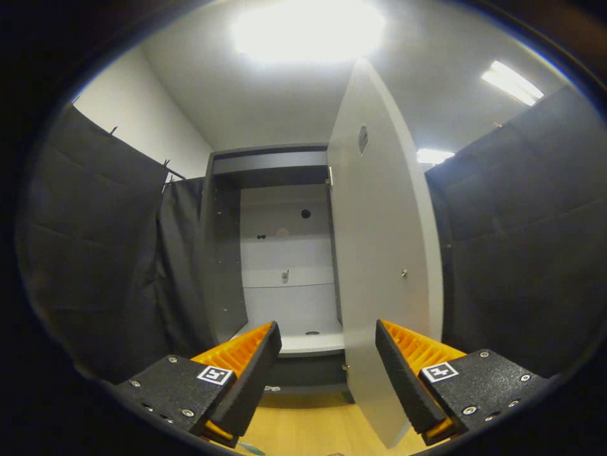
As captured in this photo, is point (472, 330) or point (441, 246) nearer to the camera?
point (472, 330)

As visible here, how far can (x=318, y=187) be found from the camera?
33.37 inches

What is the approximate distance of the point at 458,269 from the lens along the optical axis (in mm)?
902

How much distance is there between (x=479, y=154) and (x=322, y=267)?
1.135m

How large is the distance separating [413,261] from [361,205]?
15.7 centimetres

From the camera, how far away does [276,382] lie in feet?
1.523

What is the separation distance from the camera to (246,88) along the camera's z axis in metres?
1.604

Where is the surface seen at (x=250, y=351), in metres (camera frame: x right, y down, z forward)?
(-0.036, 0.087, 0.104)

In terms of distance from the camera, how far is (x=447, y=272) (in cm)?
97.1

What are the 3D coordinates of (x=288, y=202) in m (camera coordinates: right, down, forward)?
(-0.064, -0.116, 0.831)

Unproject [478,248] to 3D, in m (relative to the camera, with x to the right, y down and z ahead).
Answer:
(0.909, 0.115, 0.793)

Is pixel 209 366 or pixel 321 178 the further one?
pixel 321 178

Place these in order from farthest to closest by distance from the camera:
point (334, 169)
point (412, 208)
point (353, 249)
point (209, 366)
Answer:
point (334, 169), point (353, 249), point (412, 208), point (209, 366)

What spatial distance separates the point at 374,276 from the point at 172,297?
45.68 inches

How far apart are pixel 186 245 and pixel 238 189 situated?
2.017 ft

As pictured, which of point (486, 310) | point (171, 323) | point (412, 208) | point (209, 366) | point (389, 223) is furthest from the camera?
point (171, 323)

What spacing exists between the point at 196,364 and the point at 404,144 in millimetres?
231

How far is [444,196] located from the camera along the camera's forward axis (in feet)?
3.616

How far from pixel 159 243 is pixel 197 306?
1.677 ft

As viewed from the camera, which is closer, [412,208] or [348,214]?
[412,208]

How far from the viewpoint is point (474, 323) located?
68.5 cm

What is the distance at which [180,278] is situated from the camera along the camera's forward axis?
1000mm

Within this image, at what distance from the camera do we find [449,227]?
3.367 feet
